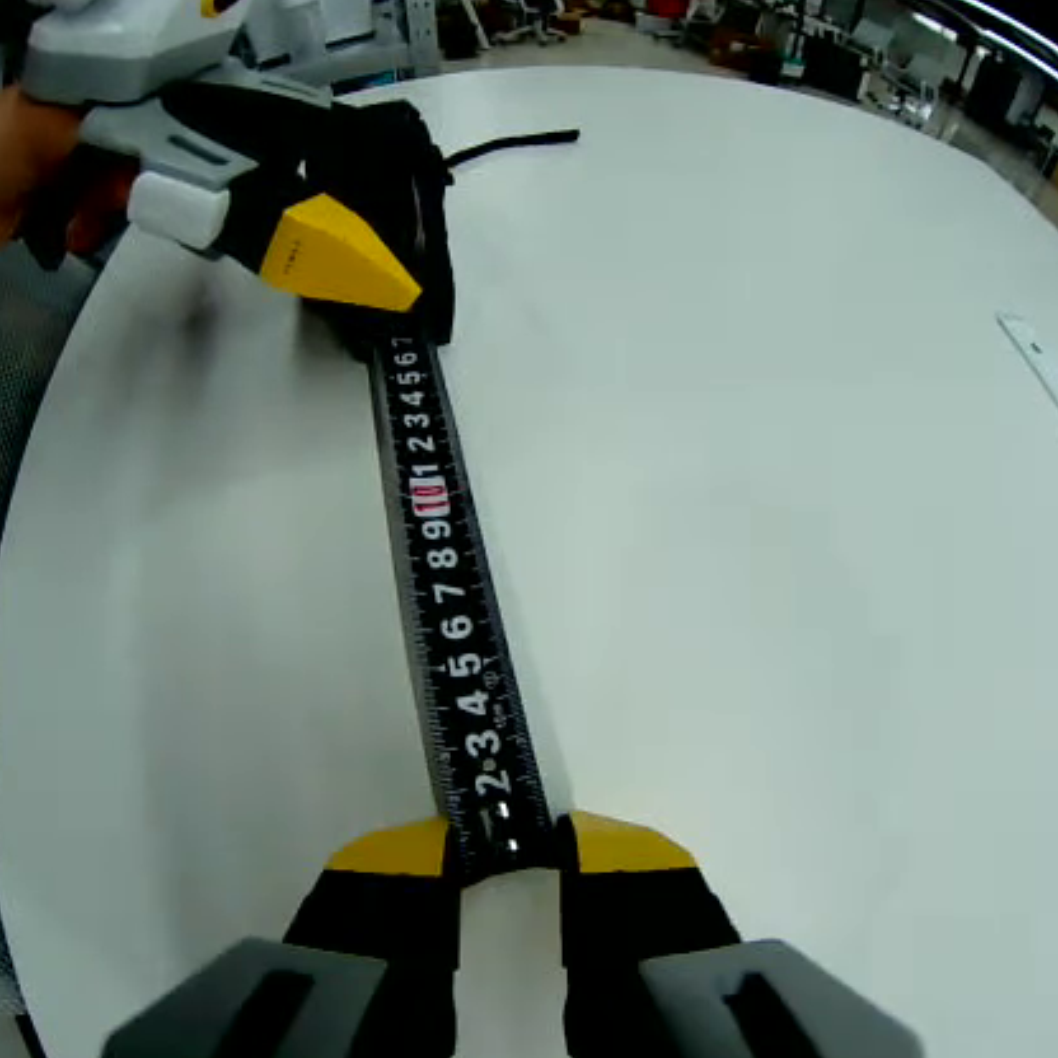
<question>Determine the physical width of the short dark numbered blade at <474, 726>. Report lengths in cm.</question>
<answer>Around 2.3 cm, I'd say.</answer>
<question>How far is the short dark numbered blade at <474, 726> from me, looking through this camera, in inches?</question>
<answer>4.6 in or so.</answer>
